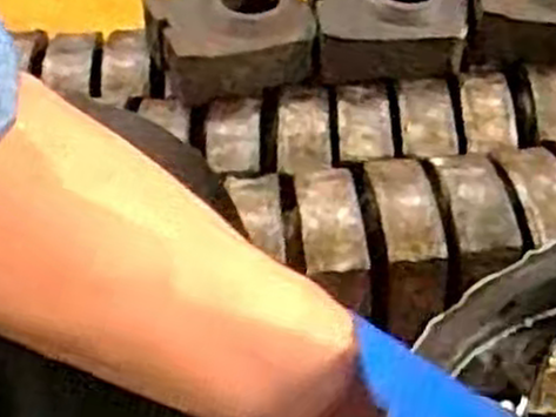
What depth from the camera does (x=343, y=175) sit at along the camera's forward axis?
1.022 m

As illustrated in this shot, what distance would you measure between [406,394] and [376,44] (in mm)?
823

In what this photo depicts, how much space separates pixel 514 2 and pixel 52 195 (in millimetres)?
931

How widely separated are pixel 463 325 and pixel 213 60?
26.19 inches

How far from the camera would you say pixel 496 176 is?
101.2 centimetres

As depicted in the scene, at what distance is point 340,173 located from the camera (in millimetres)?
1024

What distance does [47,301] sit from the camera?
36.4 centimetres

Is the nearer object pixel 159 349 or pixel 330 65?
pixel 159 349

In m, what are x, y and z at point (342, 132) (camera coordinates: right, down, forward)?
(0.076, -0.090, 1.099)

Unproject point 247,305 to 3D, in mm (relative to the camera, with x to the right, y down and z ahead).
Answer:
(-12, 38, 365)

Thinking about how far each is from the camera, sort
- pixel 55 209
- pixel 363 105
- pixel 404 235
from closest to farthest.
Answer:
pixel 55 209
pixel 404 235
pixel 363 105

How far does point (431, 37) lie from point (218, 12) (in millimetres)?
264

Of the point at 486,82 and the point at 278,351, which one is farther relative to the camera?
the point at 486,82

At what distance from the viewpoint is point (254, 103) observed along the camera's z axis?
1.131 metres

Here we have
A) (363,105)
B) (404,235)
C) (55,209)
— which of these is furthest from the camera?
(363,105)

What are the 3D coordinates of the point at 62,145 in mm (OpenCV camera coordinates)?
(-82, -24, 361)

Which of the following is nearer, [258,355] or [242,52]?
[258,355]

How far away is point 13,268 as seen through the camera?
1.183ft

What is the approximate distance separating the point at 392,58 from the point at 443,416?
81.9cm

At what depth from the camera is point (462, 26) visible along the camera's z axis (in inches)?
44.42

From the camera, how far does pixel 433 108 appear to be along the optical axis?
3.659 ft

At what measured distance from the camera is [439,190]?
1.001 metres

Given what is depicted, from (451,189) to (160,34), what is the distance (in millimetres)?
406
